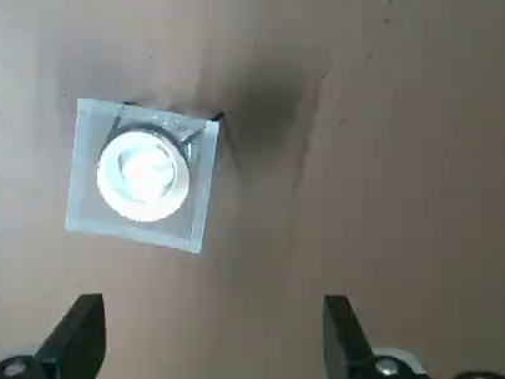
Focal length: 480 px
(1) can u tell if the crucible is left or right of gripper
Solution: Left
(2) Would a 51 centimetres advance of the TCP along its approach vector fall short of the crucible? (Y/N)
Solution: N
